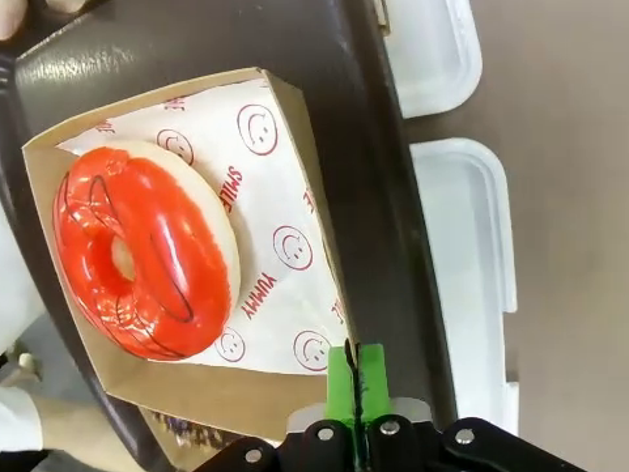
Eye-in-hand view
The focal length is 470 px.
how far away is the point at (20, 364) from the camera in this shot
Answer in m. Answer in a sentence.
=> The point at (20, 364) sits 1.923 m from the camera.
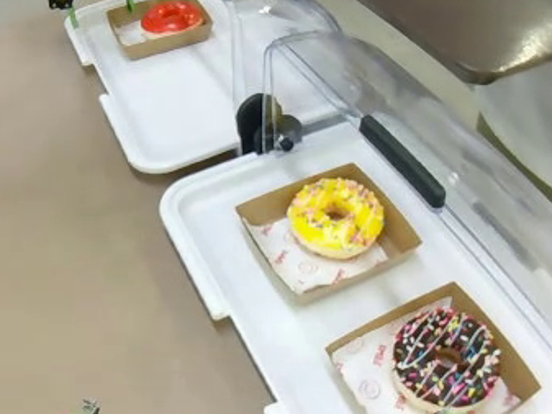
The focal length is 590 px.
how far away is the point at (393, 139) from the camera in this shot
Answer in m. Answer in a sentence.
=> The point at (393, 139) sits 0.407 m from the camera.
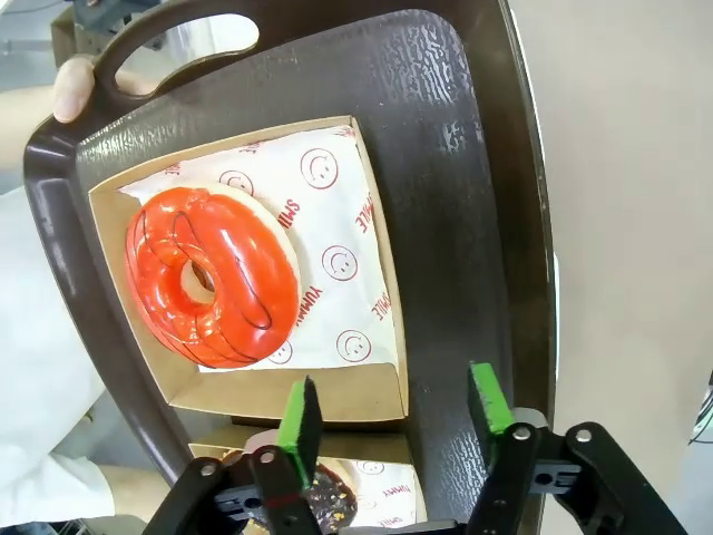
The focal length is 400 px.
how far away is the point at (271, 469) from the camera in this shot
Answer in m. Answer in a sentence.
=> The point at (271, 469) sits 0.090 m from the camera.
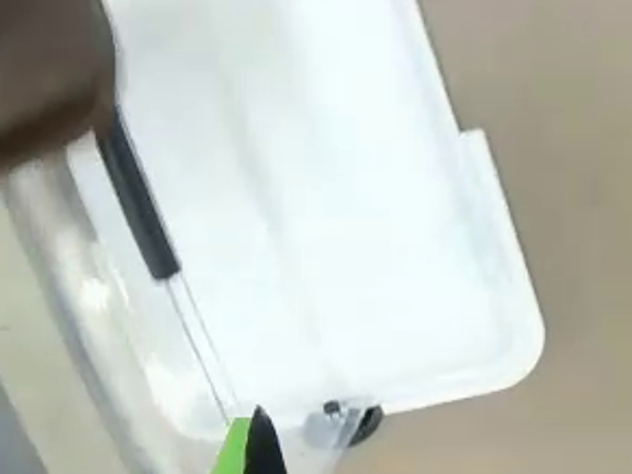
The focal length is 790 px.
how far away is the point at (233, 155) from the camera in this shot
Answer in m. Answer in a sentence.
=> The point at (233, 155) sits 0.515 m from the camera.
